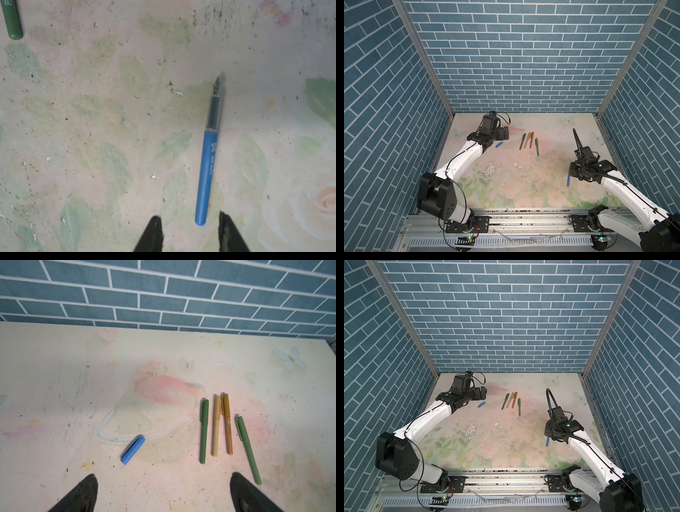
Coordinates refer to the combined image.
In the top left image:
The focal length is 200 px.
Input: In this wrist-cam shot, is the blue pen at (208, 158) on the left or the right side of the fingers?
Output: Should be right.
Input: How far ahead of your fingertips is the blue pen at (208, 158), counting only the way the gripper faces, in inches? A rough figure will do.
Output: Close to 3 inches.
